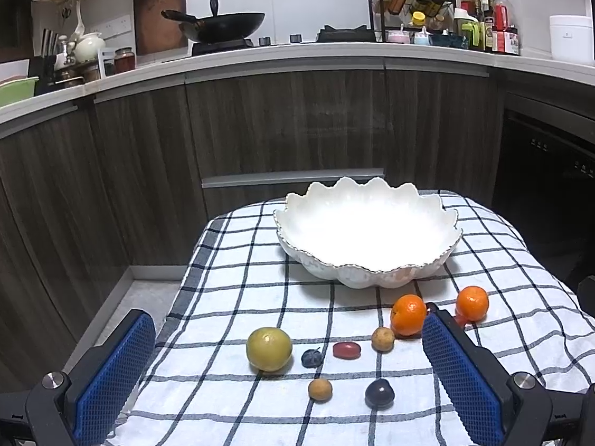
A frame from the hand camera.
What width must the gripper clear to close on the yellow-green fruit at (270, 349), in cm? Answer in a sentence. In reality, the yellow-green fruit at (270, 349) is 4.6 cm wide.
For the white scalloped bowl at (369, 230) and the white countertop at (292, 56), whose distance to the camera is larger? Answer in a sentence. Of the white scalloped bowl at (369, 230) and the white countertop at (292, 56), the one sitting further away is the white countertop.
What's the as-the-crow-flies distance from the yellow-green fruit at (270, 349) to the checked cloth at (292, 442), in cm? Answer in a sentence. The real-world distance between the yellow-green fruit at (270, 349) and the checked cloth at (292, 442) is approximately 9.3 cm.
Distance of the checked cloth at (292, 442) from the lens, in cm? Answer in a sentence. Looking through the camera, the checked cloth at (292, 442) is about 23.4 cm away.
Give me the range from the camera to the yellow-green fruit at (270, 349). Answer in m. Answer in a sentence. The range from the camera to the yellow-green fruit at (270, 349) is 0.294 m.
